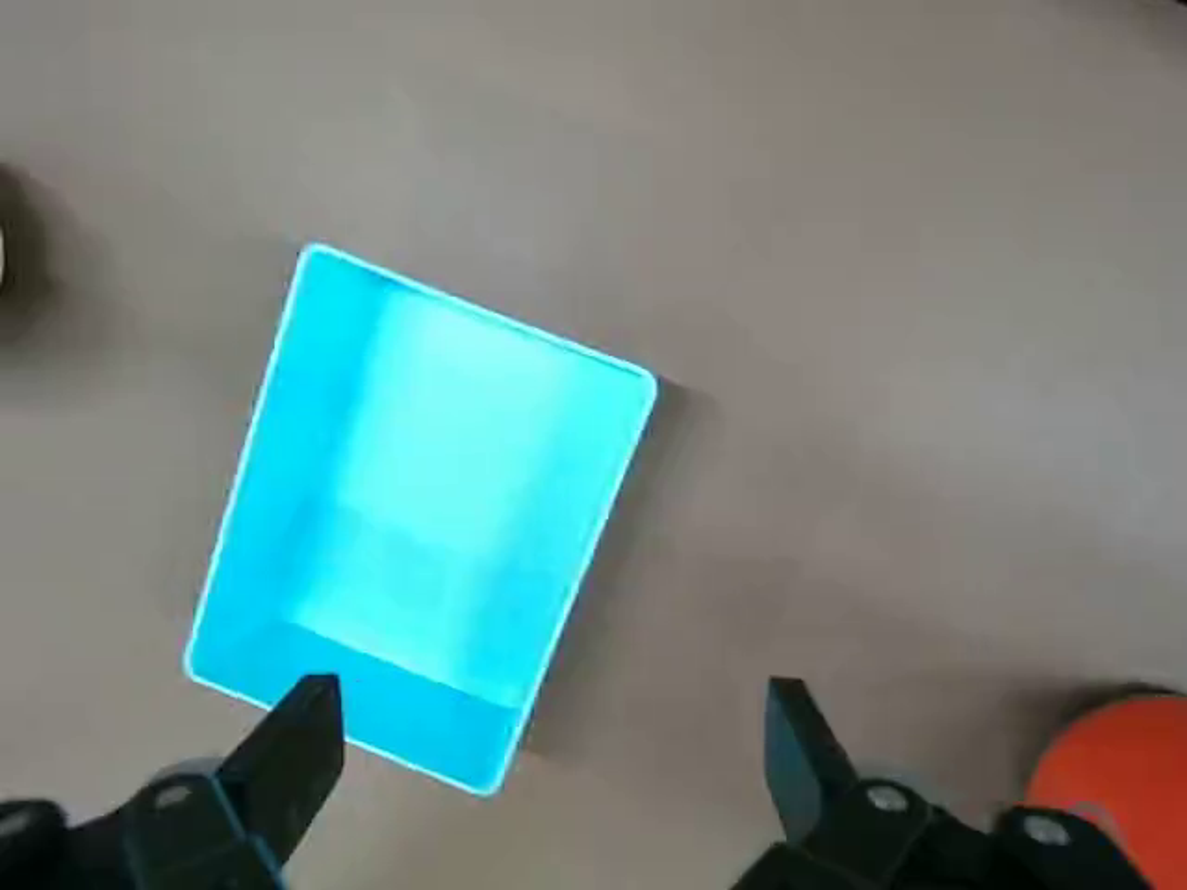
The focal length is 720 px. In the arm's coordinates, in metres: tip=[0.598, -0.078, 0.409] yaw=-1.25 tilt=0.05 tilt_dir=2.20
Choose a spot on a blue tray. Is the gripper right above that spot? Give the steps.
Blue tray: pixel (438, 449)
Where the gripper would land: (619, 447)
Gap right in the image ≈ -0.142 m
Gap up in the image ≈ -0.002 m
Image right, in the arm's axes = (cos(yaw), sin(yaw)) = (cos(-1.25), sin(-1.25)) = (0.315, -0.949)
Image up, in the arm's axes = (-sin(yaw), cos(yaw)) = (0.949, 0.315)
Move = gap right × image right + gap up × image up = -0.142 × (0.315, -0.949) + (-0.002) × (0.949, 0.315) = (-0.047, 0.134) m
Target = tip + move = (0.598, -0.078) + (-0.047, 0.134) = (0.551, 0.056) m
Distance to move = √((-0.047)² + 0.134²) = 0.142 m
Lined up (within 0.02 m)? 0.142 ≥ 0.02, so no
